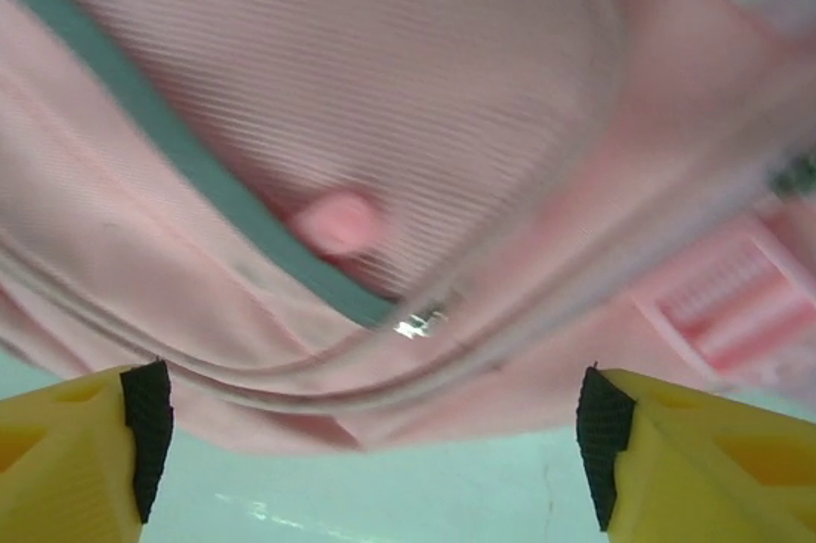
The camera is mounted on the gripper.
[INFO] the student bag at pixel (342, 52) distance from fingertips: 0.079 m.
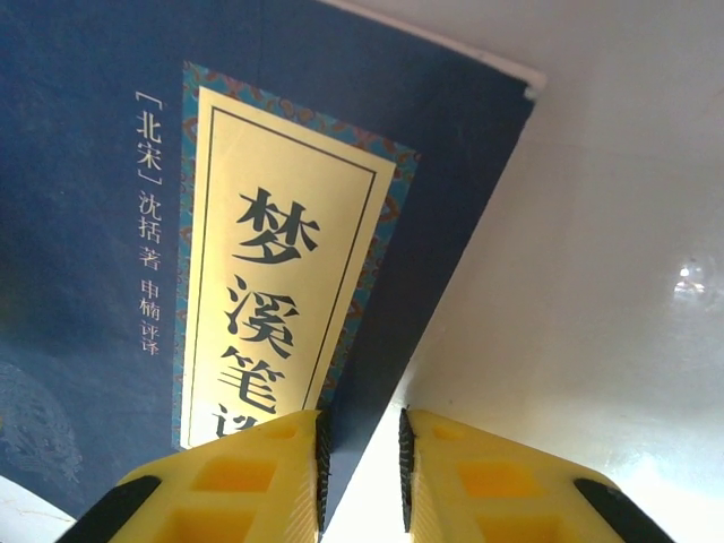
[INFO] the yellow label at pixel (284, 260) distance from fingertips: 0.041 m.
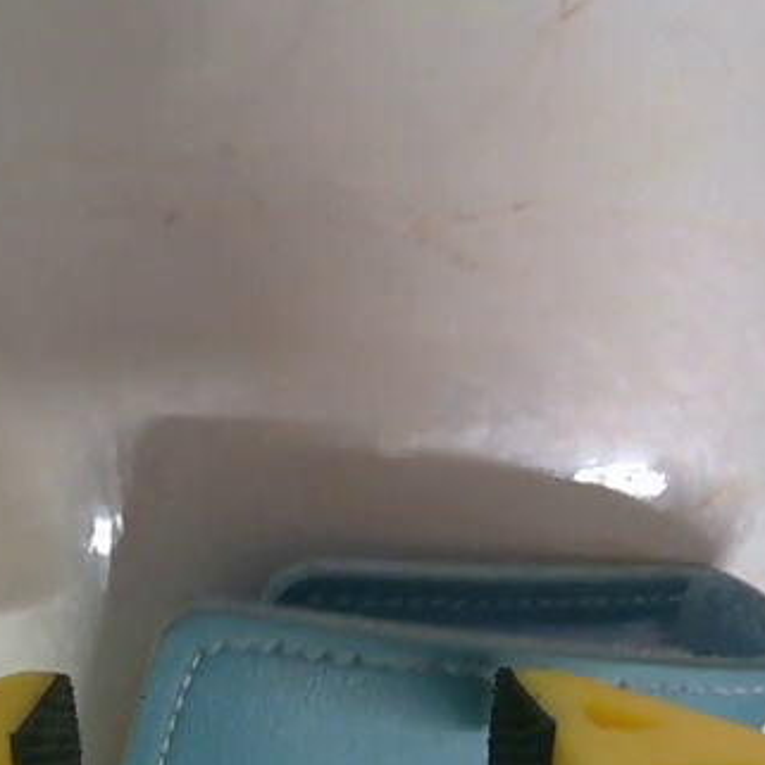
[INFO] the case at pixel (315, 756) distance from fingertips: 0.005 m.
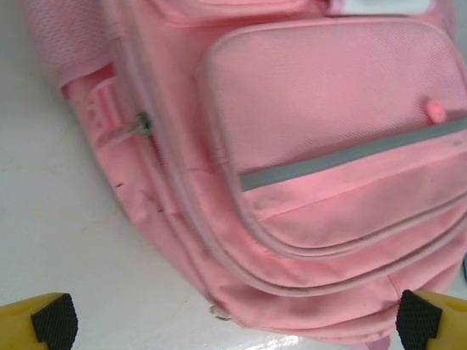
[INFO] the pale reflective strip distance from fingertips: 0.156 m.
